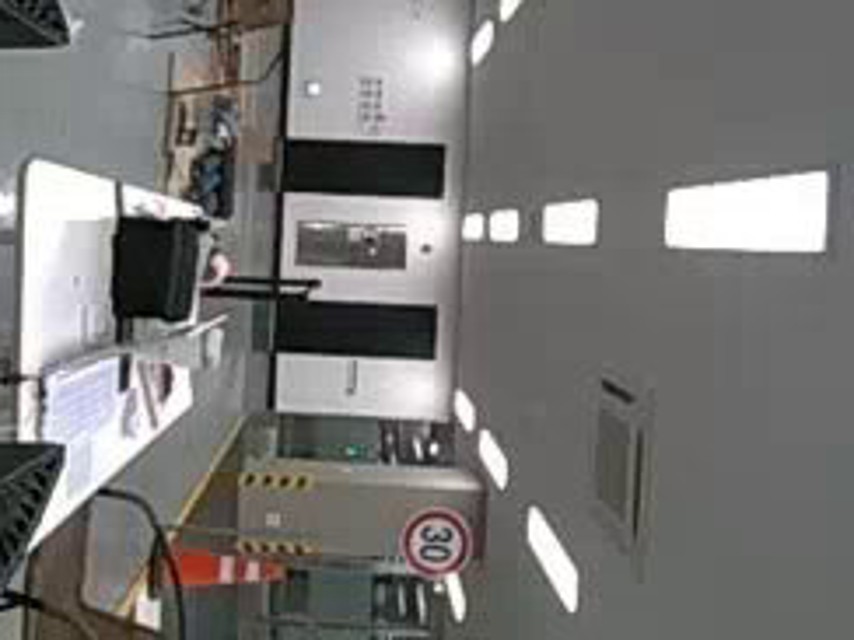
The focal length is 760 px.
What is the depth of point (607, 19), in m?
4.66
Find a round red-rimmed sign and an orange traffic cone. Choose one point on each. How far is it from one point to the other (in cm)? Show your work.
Round red-rimmed sign: at (435, 543), depth: about 506.1 cm
Orange traffic cone: at (222, 568), depth: about 470.7 cm
Difference in the image plane: about 137.5 cm
Depth difference = 506.1 - 470.7 = 35.4 cm
Total distance = sqrt(difference in the image plane^2 + depth difference^2) = sqrt(137.5^2 + 35.4^2) = 142.0 cm
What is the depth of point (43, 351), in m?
1.19
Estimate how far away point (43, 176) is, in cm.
117.4
